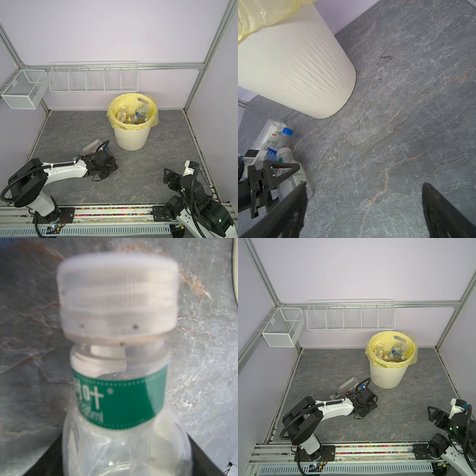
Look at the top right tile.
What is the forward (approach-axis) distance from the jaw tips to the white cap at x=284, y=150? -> 24.7 cm in the pointing direction.
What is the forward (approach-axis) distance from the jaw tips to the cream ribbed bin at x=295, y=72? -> 21.6 cm in the pointing direction.
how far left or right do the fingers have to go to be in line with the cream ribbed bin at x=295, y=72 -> Looks like 13.5 cm to the left.
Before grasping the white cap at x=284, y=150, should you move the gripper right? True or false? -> False.
